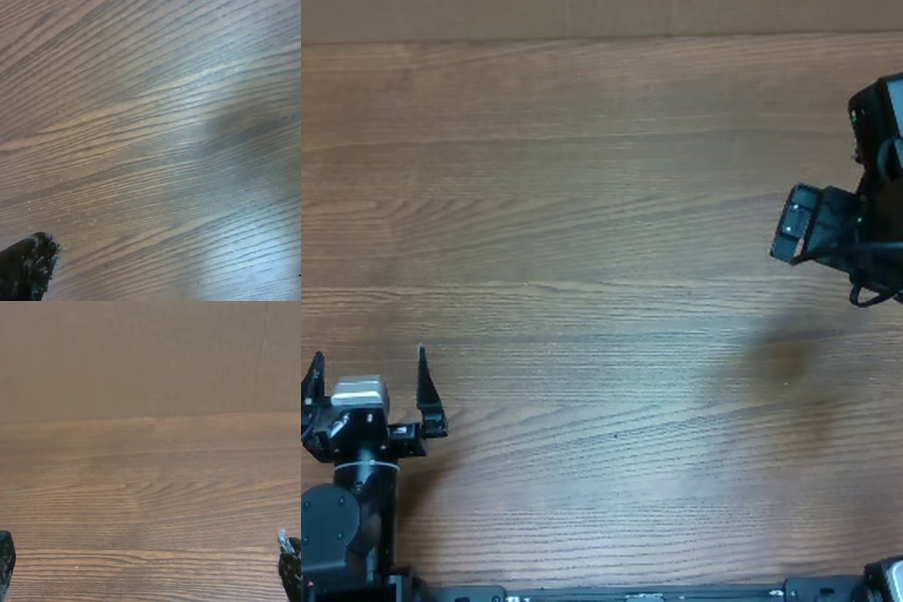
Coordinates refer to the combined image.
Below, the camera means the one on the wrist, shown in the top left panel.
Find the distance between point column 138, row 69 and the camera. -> Estimated at 30.7 cm.
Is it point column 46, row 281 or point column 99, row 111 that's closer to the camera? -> Point column 46, row 281 is closest.
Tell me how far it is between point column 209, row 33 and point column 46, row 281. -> Somewhere around 26.2 cm.
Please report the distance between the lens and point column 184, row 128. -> Looks like 30.6 cm.
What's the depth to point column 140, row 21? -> Estimated at 29.4 cm.
